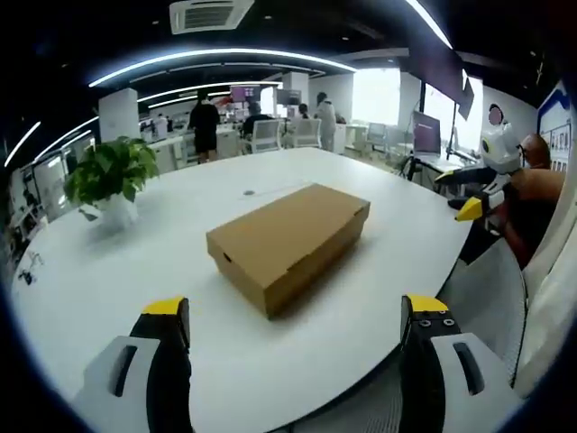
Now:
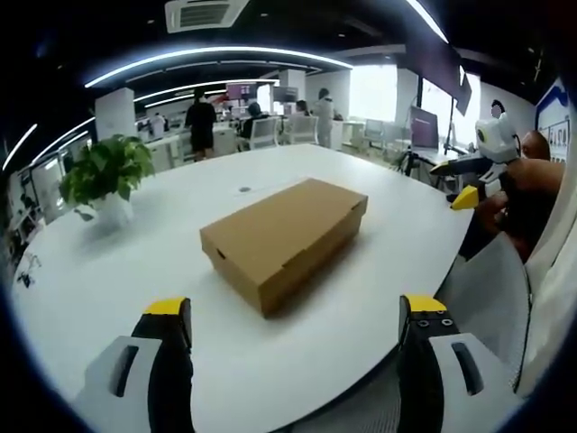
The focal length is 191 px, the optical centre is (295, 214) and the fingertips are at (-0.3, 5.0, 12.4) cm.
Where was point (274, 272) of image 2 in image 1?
[279, 276]
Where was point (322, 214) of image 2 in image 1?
[325, 220]
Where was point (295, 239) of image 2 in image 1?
[299, 243]
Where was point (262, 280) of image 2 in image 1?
[268, 283]
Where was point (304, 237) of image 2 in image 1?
[308, 241]
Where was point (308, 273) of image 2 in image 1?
[309, 279]
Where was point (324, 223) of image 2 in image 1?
[327, 228]
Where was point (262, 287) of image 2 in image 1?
[268, 290]
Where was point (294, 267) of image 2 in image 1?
[296, 272]
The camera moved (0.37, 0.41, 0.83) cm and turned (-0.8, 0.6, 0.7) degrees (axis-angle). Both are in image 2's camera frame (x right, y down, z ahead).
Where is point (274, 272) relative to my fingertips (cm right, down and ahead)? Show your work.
In image 1: (279, 276)
Lens distortion: small
Without the rotation = (279, 276) rotated by (0.8, -0.6, -0.7) degrees = (278, 273)
Parallax in x = 278 - 274 = 4 px, too small to triangulate
Depth by eye ≈ 21.5 cm
Right of the camera ≈ -2.6 cm
Down from the camera ≈ 6.8 cm
From the fingertips = (right, down, depth) - fingertips = (-2.6, 6.8, 21.5) - (-0.3, 5.0, 12.4) = (-2.3, 1.8, 9.1) cm
Is that point where the fingertips would close? no
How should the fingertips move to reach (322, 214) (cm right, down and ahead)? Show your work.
In image 1: (325, 220)
Lens distortion: small
Without the rotation = (325, 220) rotated by (0.8, -0.6, -0.7) degrees = (323, 217)
Parallax in y = 217 - 214 = 3 px, too small to triangulate
Depth by eye ≈ 32.5 cm
Right of the camera = (x - centre x) · depth / focal length = (322 - 295) · 32.5 / 191 = 4.6 cm
Down from the camera = (y - centre y) · depth / focal length = (214 - 214) · 32.5 / 191 = 0.0 cm
From the fingertips = (right, down, depth) - fingertips = (4.6, 0.0, 32.5) - (-0.3, 5.0, 12.4) = (4.9, -5.0, 20.1) cm
Is that point where the fingertips would close? no
